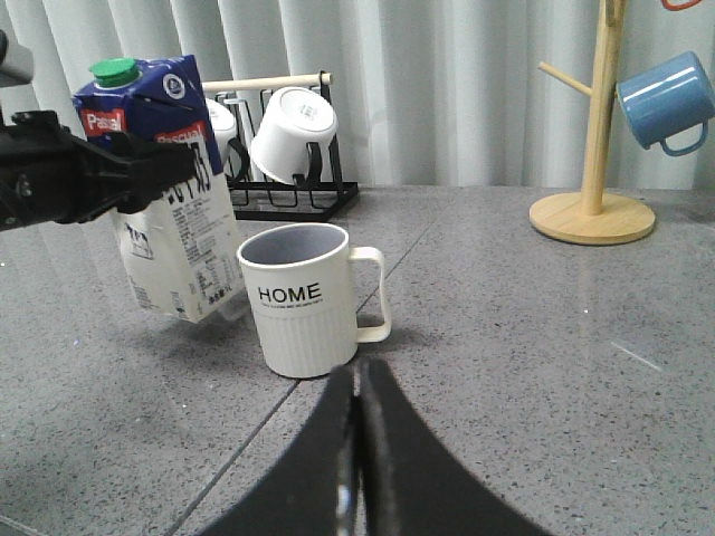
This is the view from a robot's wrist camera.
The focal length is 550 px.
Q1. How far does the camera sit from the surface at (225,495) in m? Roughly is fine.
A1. about 0.32 m

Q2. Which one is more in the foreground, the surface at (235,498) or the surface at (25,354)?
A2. the surface at (235,498)

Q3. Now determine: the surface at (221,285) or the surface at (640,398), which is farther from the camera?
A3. the surface at (221,285)

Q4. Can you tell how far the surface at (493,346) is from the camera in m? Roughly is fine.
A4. about 0.42 m

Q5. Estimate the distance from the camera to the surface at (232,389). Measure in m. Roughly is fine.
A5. about 0.41 m

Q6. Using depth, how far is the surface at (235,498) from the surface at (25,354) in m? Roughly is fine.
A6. about 0.29 m

